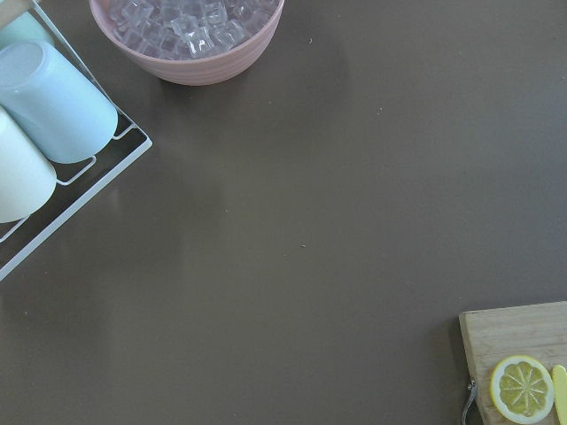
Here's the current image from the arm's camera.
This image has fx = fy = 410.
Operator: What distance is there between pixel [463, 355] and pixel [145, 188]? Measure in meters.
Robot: About 0.367 meters.
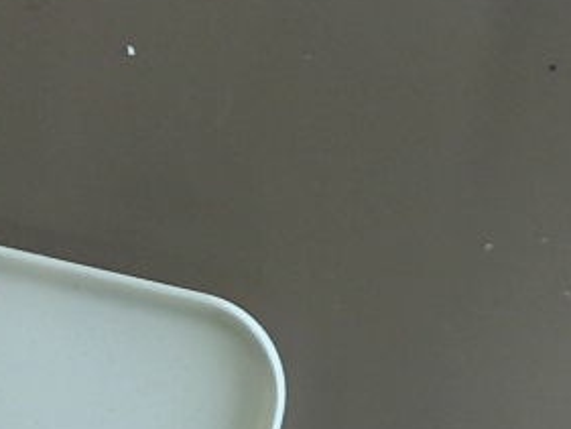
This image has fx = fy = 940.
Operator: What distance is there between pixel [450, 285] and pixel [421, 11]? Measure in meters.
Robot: About 0.095 meters.
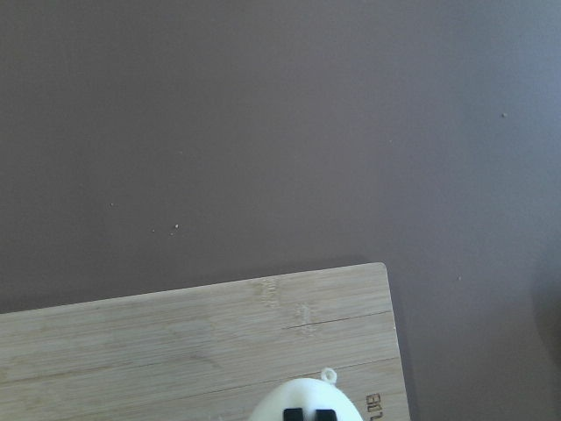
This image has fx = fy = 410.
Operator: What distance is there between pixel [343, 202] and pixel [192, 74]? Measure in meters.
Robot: About 0.147 meters.
